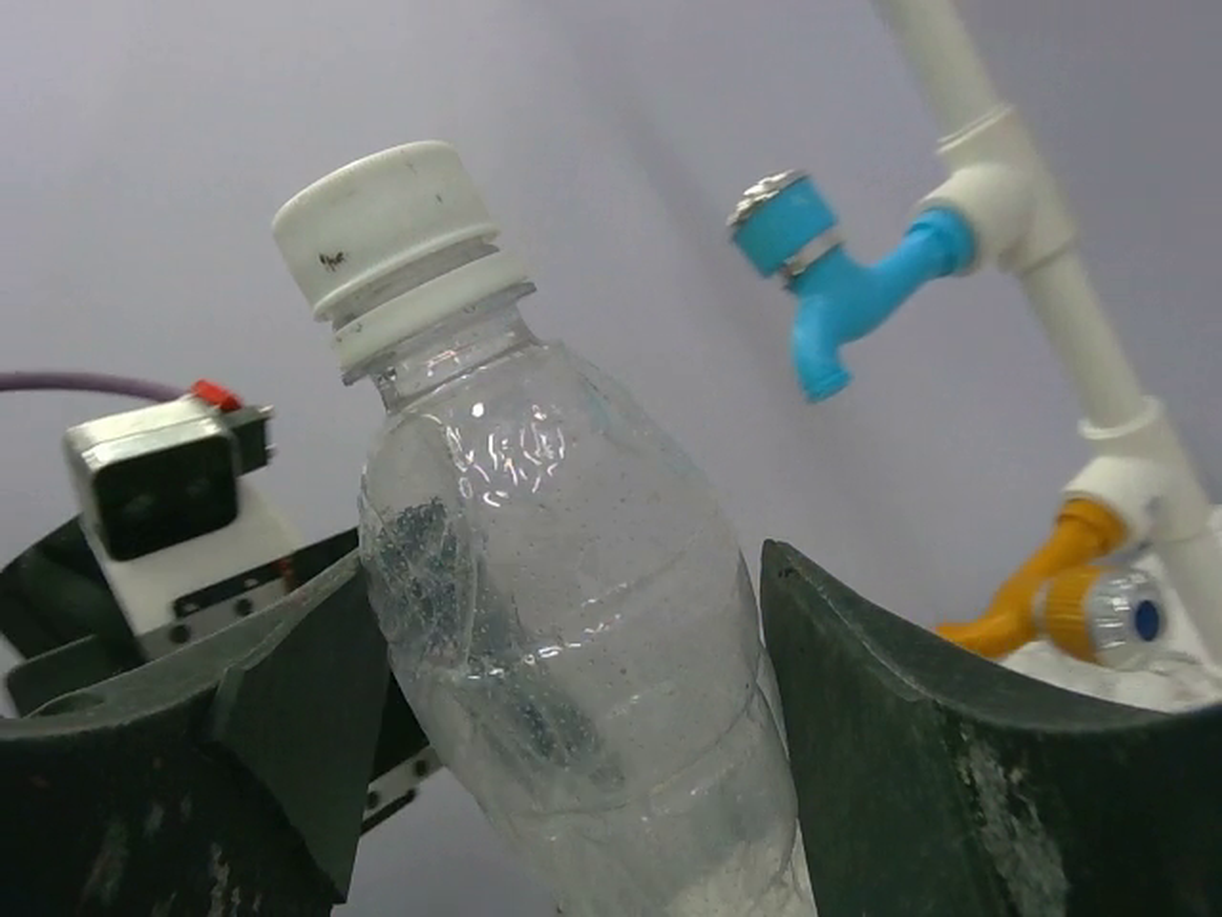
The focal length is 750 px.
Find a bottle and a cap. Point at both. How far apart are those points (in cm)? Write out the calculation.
Bottle: at (562, 597), depth ≈ 10.7 cm
Cap: at (401, 205), depth ≈ 10.8 cm
Gap across the image ≈ 6.1 cm
Depth gap = 10.8 - 10.7 = 0.1 cm
Total distance = √(gap across the image² + depth gap²) = √(6.1² + 0.1²) = 6.1 cm
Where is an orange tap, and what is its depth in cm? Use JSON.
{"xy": [1089, 530], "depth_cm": 33.1}
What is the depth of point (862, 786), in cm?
9.0
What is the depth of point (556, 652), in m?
0.108
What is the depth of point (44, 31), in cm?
52.1
